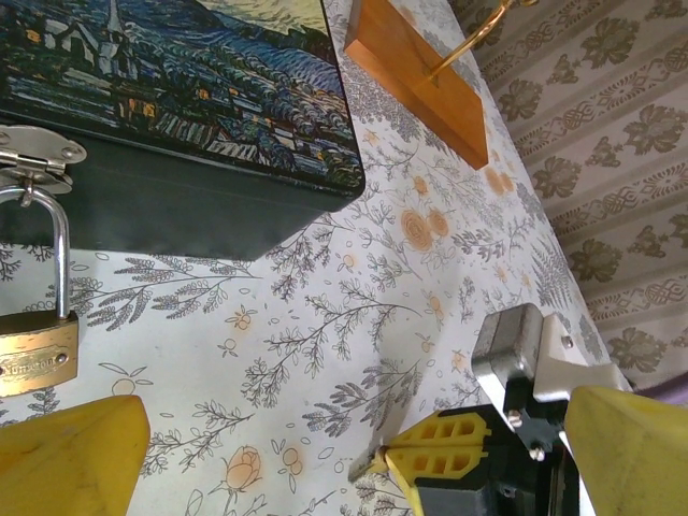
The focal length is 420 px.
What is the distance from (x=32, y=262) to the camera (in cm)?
16.5

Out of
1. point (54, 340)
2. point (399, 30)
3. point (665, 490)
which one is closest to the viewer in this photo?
point (665, 490)

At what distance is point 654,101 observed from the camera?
561 millimetres

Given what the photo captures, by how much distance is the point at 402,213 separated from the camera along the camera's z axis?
1.177 feet

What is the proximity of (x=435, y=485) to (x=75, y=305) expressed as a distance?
0.594ft

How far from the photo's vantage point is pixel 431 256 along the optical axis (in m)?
0.364

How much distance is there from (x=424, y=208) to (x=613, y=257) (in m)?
0.396

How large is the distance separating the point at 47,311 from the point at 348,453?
165mm

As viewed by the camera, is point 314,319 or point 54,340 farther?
point 314,319

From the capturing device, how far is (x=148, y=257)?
7.79 inches

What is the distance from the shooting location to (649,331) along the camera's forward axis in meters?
0.591

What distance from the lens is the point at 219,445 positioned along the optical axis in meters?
0.189

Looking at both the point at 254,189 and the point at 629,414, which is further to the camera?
the point at 254,189

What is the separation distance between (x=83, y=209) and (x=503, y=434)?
0.211 metres

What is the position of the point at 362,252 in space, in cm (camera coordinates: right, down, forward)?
(1.1, -0.5, 30.4)

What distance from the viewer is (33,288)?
0.162m

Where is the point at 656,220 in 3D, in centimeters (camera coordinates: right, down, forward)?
(42.7, -5.2, 57.4)

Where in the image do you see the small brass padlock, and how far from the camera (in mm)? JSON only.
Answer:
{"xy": [36, 359], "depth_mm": 141}

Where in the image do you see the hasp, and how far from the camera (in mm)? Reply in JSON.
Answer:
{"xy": [32, 158], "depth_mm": 112}
